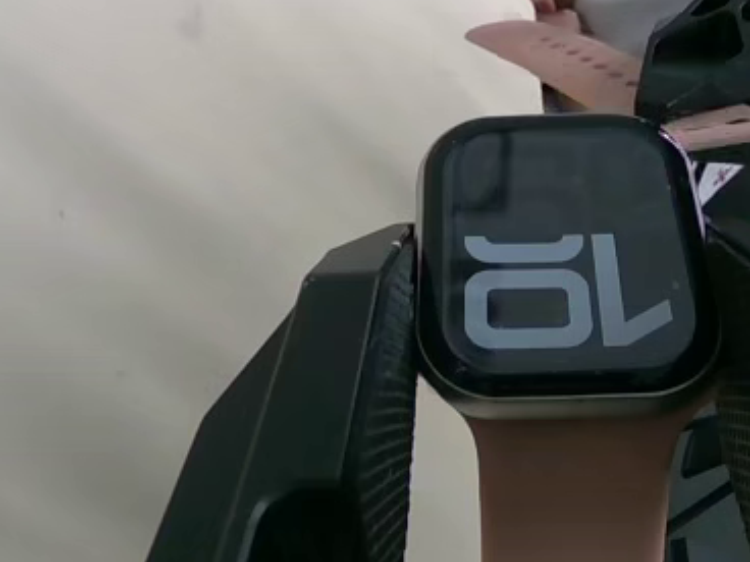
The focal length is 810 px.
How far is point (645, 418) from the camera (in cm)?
8.7
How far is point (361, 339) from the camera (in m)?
0.072
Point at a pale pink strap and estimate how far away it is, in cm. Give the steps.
Position in the image: (571, 489)
Endpoints: (481, 545), (664, 534)
Size in the image = √((664 − 481)² + (545 − 534)²) = 183 px
Real size ≈ 2.2 cm
Depth = focal length × real size / size in the image = 810 × 2.2 / 183 = 9.7 cm
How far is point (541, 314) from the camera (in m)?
0.090
